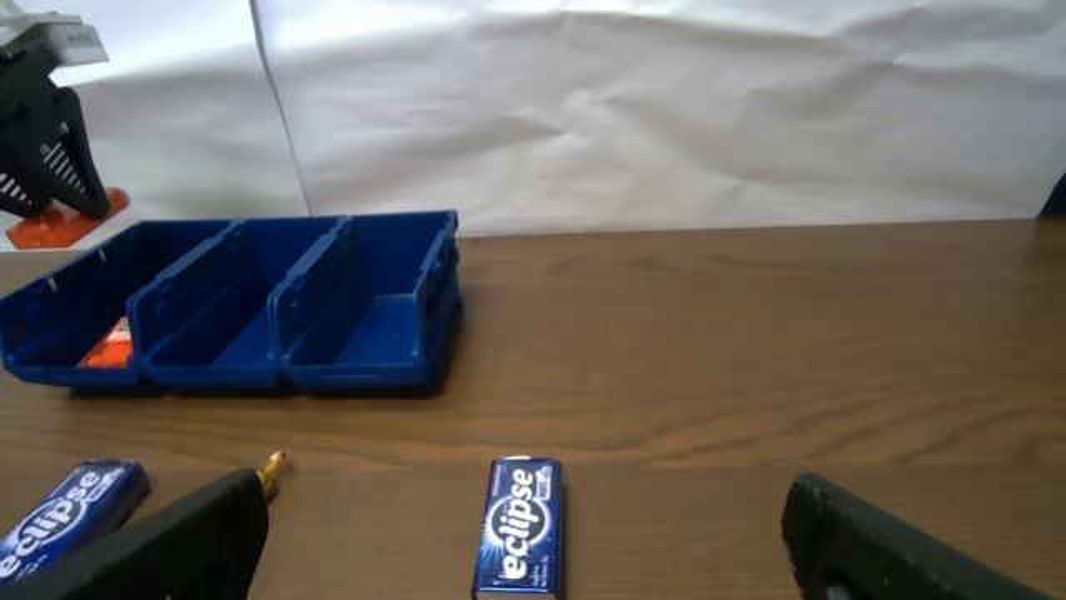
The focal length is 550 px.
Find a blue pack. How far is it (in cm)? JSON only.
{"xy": [520, 555], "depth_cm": 24.6}
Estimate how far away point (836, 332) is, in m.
0.424
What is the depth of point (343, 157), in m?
0.575
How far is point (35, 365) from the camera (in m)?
0.388
